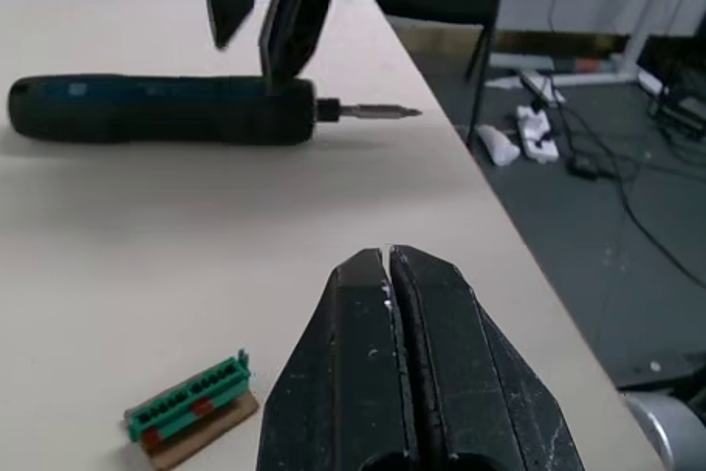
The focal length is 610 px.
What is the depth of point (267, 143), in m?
0.368
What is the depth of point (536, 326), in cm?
28.6
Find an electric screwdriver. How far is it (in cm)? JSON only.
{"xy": [51, 107], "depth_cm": 34.3}
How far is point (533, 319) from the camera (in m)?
0.289
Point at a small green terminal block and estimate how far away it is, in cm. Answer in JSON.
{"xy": [175, 409], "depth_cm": 21.2}
